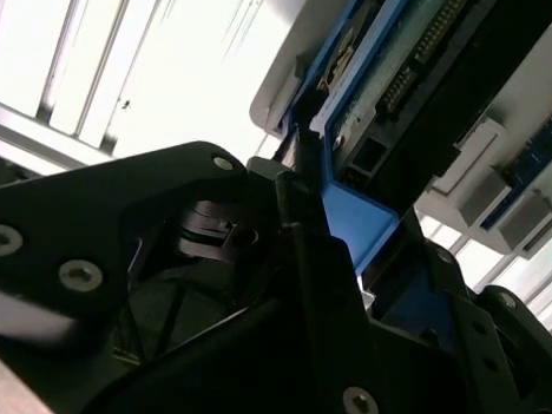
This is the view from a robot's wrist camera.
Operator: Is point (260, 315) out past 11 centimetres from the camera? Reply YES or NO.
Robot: NO
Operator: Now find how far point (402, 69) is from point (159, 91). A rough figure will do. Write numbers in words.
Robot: twenty centimetres
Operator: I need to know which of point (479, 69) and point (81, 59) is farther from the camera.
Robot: point (81, 59)
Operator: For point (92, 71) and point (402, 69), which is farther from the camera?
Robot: point (92, 71)
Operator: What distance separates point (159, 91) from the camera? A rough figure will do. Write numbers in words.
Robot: twenty-eight centimetres
